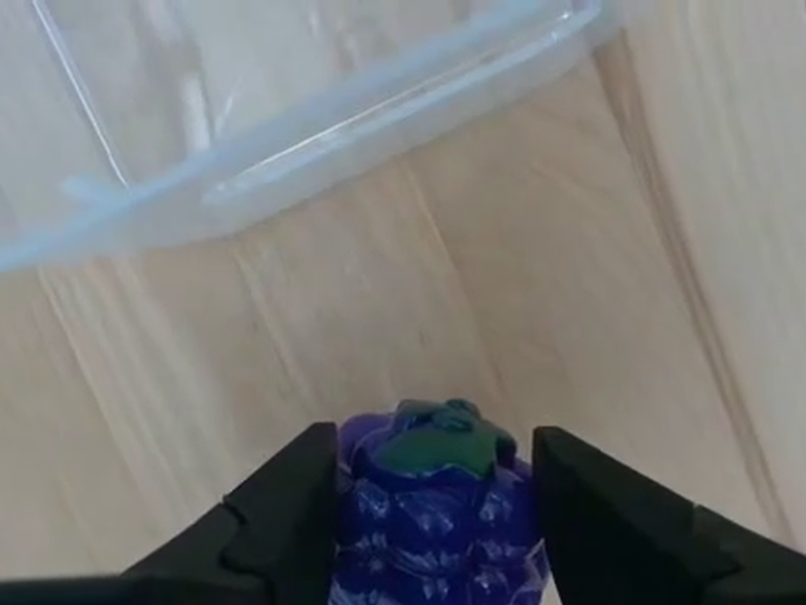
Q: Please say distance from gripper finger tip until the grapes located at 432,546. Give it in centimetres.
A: 1.9
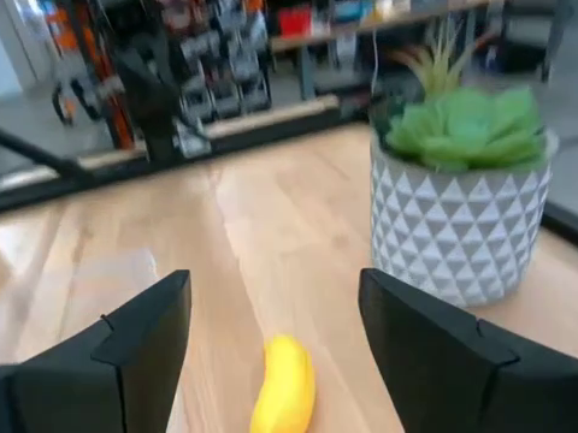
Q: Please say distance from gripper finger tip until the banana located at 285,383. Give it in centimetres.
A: 18.1
